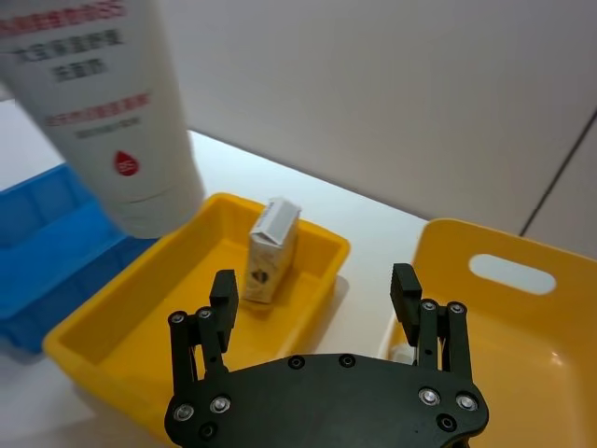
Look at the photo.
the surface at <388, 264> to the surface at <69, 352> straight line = 35.6 cm
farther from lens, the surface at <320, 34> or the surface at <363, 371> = the surface at <320, 34>
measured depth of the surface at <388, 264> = 47.7 cm
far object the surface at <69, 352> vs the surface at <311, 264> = the surface at <311, 264>
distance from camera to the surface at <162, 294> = 39.9 cm
